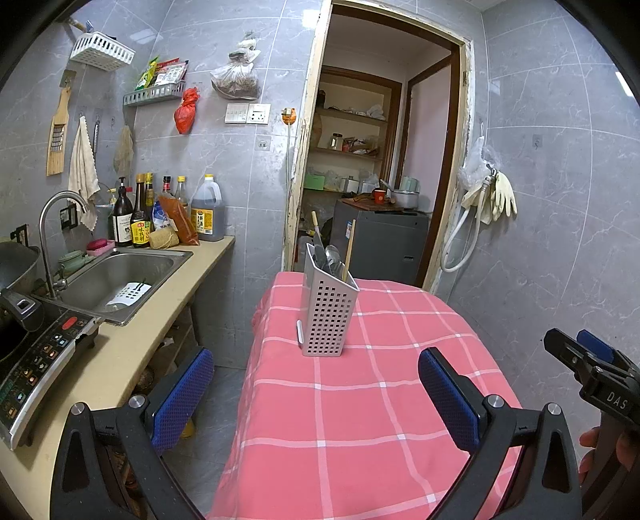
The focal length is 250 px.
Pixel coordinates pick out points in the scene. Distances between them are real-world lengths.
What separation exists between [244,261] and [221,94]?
711 millimetres

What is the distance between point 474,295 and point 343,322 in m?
0.878

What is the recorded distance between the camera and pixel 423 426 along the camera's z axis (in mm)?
271

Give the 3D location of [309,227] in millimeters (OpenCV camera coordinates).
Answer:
(-62, -462, 2221)

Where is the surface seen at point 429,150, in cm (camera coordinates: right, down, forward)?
(78.2, -88.0, 140.0)

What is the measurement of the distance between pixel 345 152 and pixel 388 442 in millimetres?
2218

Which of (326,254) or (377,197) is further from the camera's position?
(377,197)

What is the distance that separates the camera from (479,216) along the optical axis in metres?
0.837

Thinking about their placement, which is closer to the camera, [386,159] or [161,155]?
[161,155]

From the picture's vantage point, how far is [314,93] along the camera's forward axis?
29.73 inches

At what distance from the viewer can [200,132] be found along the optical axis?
0.761m

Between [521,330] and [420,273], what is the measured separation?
25.44 inches

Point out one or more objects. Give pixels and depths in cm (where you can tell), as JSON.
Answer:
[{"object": "hose", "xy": [479, 207], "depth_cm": 81.8}, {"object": "induction cooker", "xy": [36, 352]}, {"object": "grey perforated utensil holder", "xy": [328, 310], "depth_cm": 37.4}, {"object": "counter", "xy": [132, 360], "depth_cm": 29.8}, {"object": "steel sink", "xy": [120, 280], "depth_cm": 65.9}, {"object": "pink checked tablecloth", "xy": [360, 400], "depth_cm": 31.9}]

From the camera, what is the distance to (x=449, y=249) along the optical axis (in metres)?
1.028

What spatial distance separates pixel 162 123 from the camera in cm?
71.6

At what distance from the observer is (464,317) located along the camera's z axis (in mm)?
1006

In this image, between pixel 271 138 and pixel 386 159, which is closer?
pixel 271 138

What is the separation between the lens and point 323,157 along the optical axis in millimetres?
2079
